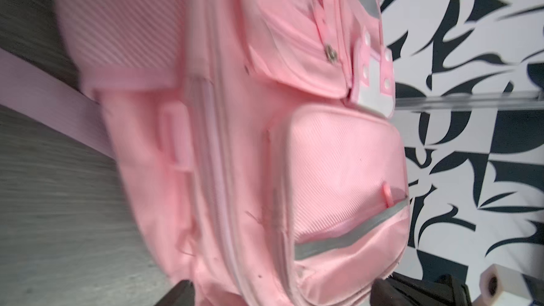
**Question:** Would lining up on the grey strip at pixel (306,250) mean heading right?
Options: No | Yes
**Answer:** Yes

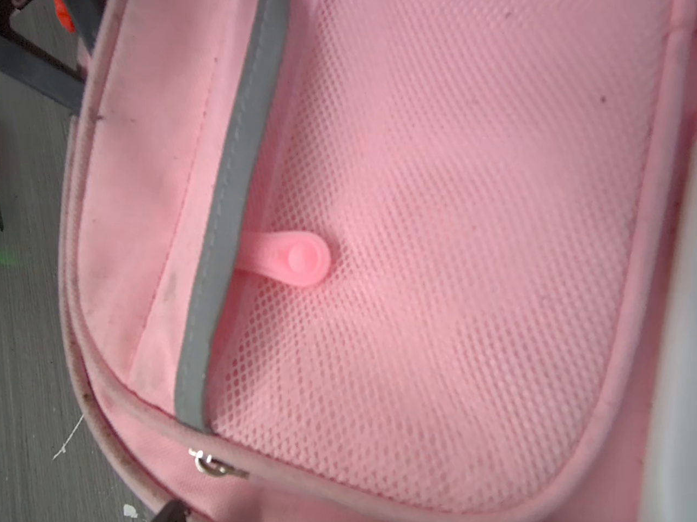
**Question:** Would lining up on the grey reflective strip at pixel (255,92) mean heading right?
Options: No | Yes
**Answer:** No

